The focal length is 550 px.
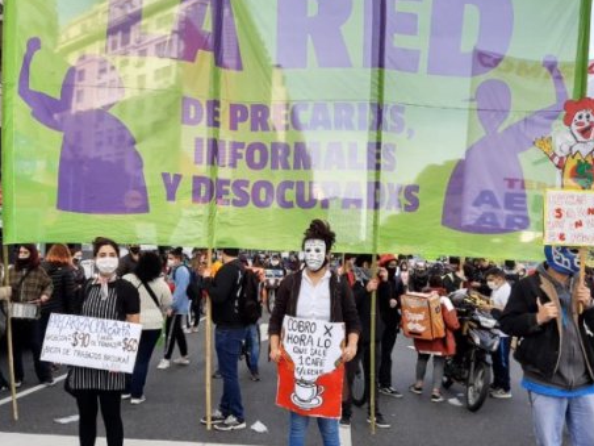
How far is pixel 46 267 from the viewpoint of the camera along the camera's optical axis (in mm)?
7729

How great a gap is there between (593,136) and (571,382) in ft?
6.45

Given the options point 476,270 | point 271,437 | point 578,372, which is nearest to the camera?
point 578,372

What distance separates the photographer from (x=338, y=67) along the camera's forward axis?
223 inches

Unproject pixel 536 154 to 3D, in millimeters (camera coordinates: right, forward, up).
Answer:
(2359, 5562, 671)

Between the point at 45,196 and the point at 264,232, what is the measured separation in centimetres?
228

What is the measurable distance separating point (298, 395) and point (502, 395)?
5.05 metres

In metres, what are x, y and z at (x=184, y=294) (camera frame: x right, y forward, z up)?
(-1.94, 9.31, -1.22)

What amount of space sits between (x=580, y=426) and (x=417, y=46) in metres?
3.73

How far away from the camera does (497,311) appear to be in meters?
6.61

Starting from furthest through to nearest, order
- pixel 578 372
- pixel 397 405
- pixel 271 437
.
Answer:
pixel 397 405 → pixel 271 437 → pixel 578 372

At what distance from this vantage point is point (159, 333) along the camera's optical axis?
6.89m

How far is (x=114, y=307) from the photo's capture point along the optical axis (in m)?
4.27

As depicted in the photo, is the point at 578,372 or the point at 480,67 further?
the point at 480,67

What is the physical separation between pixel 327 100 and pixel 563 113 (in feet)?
7.60

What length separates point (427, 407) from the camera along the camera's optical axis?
23.0 feet

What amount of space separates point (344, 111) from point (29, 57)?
10.8ft

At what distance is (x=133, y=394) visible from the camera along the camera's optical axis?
6573 mm

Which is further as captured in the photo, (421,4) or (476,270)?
(476,270)

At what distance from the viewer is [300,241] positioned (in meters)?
5.57

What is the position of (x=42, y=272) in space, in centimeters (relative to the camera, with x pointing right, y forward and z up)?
(-356, 745, -70)

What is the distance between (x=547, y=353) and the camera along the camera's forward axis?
3994mm

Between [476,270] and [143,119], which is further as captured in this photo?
[476,270]
